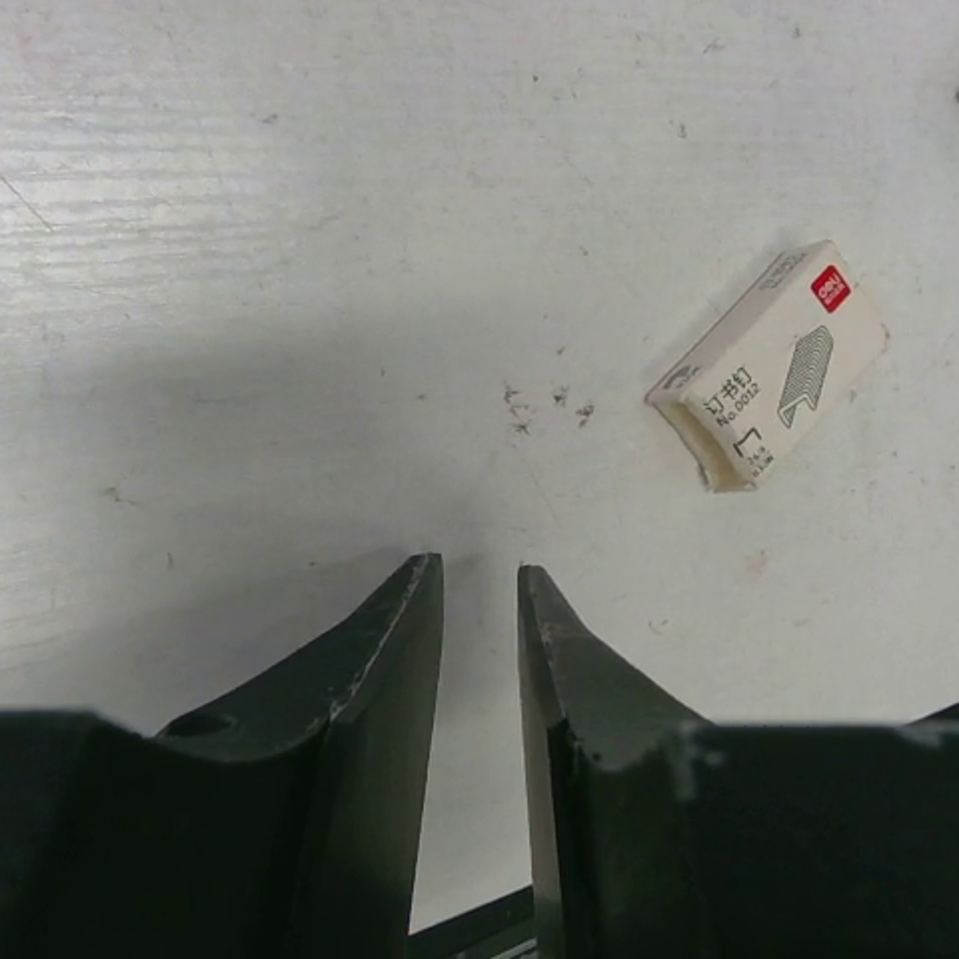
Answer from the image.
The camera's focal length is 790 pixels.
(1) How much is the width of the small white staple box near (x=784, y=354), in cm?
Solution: Around 3.2 cm.
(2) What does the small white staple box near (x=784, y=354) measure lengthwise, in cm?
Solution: Around 5.3 cm.
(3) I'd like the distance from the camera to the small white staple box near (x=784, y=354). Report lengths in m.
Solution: Around 0.173 m.
